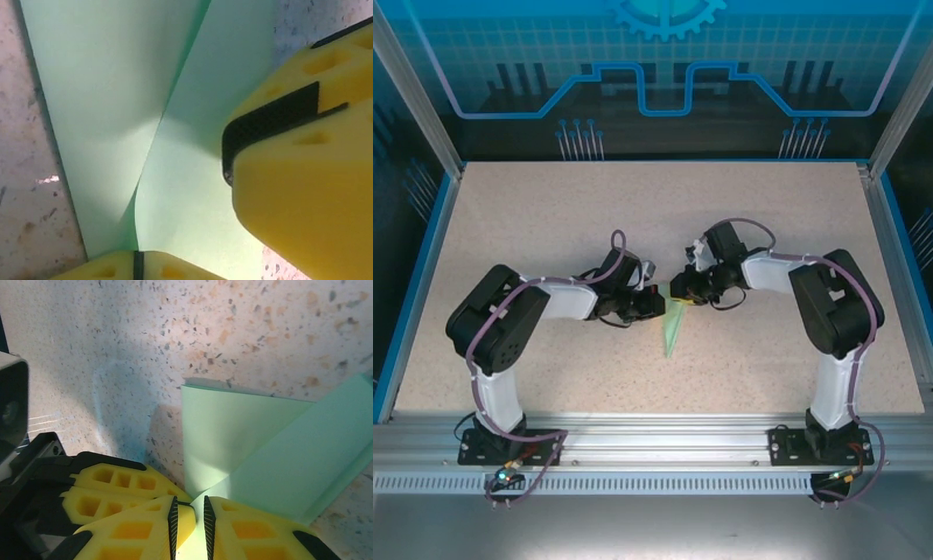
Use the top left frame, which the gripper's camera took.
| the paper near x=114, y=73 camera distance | 8.4 cm |
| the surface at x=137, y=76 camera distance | 8.9 cm |
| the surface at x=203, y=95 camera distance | 10.6 cm |
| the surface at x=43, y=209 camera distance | 7.6 cm |
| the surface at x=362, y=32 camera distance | 10.1 cm |
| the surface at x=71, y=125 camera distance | 7.8 cm |
